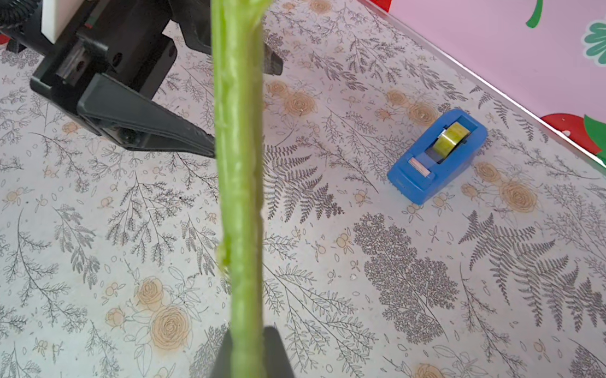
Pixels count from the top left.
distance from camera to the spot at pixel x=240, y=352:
7 cm
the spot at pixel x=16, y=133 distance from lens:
45 cm
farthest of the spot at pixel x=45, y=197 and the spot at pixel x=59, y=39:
the spot at pixel x=45, y=197
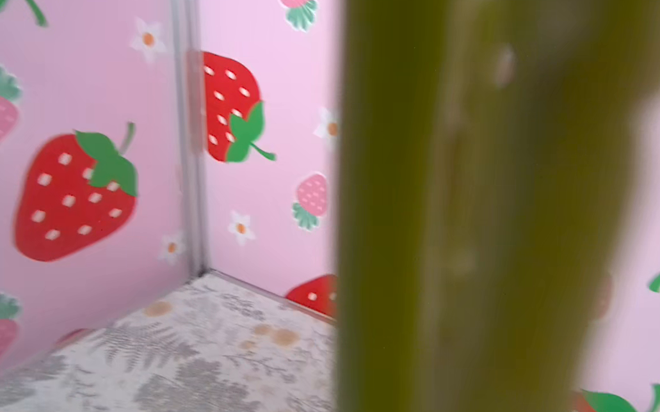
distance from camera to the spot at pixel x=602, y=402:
51 cm
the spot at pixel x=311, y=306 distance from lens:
76 cm
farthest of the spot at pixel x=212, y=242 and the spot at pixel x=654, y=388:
the spot at pixel x=212, y=242
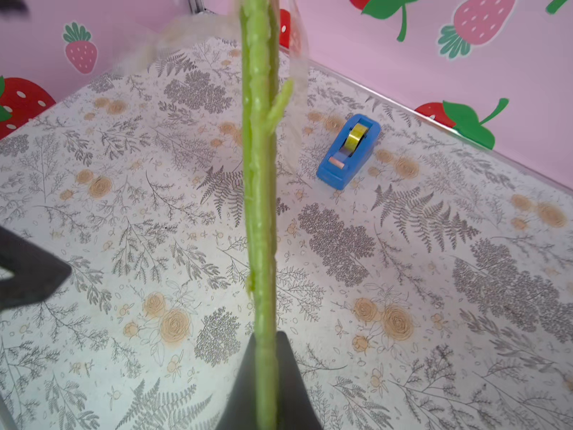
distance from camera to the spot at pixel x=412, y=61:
46 cm
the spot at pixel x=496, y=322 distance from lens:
34 cm
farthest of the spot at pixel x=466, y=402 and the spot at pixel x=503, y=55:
the spot at pixel x=503, y=55
